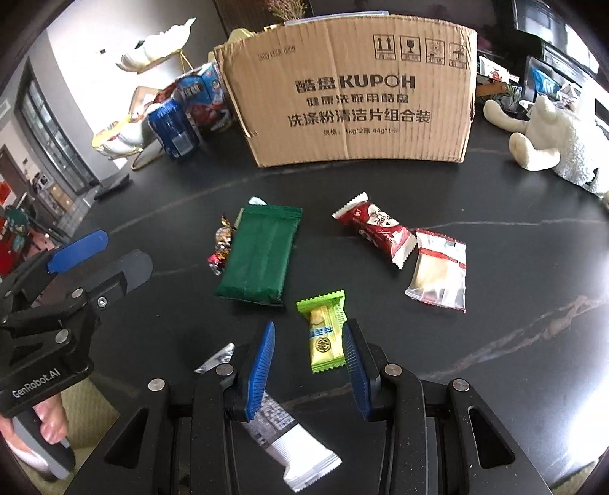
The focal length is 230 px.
> For the small foil candy near (x=220, y=243) and the silver-white bar near (x=273, y=430), how much farther from the camera is the first?
8.0cm
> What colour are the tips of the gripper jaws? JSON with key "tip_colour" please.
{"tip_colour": "blue"}
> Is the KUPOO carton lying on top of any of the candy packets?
No, the carton stands behind the packets at the back of the table.
> What depth would a depth sensor at the camera report for the spot at pixel (x=175, y=296)?
18.9cm
> I want to know how far the lime-green candy near (x=323, y=335) is from the camera.
13.6cm
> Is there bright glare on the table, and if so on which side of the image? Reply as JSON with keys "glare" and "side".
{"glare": true, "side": "right"}
> What distance is there between the lime-green candy near (x=323, y=335) and the silver-white bar near (x=273, y=430)?
6.4cm
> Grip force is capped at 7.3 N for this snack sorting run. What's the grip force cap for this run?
The grip force cap is 7.3 N.
